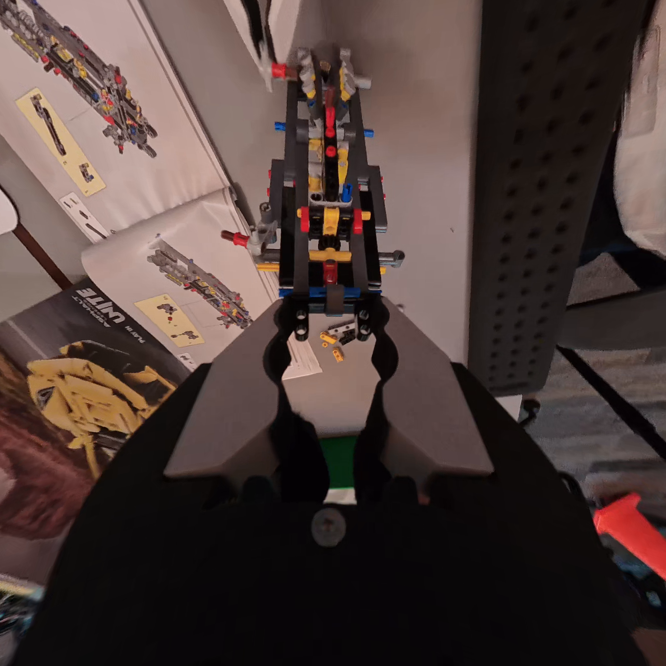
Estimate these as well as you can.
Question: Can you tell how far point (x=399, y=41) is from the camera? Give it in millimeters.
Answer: approx. 217 millimeters

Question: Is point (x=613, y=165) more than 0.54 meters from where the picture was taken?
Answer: no

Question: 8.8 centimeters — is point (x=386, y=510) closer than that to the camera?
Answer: yes

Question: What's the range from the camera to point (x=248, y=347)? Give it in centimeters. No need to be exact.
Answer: approx. 10 centimeters

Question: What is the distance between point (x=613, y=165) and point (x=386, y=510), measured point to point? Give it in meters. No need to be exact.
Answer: approx. 0.41 meters

